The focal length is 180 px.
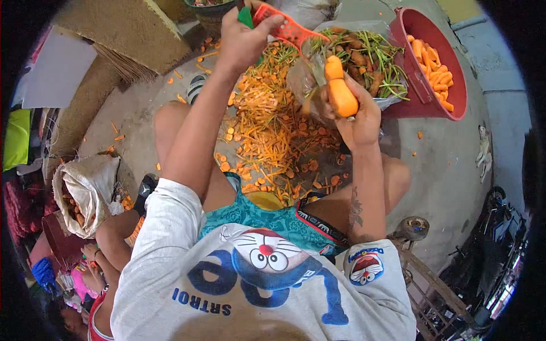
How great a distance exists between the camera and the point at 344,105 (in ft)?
0.737

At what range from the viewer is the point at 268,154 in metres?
0.816

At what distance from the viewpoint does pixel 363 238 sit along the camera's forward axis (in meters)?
0.310

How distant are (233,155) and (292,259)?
2.091 feet

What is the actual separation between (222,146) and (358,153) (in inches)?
26.29

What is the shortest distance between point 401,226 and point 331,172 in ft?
2.185

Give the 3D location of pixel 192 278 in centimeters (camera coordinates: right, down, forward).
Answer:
(-9.3, 12.5, 16.5)

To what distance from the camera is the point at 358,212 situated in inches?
12.16

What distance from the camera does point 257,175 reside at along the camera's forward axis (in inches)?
33.16

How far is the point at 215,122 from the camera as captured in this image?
25.1cm

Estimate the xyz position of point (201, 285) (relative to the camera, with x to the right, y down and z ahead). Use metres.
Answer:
(-0.080, 0.132, 0.162)

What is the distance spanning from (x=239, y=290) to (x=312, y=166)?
2.380 ft

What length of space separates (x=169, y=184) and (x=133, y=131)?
837 mm

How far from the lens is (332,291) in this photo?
0.196 metres

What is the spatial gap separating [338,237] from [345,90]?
33.5 centimetres

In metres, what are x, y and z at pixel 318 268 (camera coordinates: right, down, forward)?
(0.076, 0.150, 0.238)

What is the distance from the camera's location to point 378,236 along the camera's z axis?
29.5 centimetres

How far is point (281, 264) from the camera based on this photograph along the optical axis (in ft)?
0.821
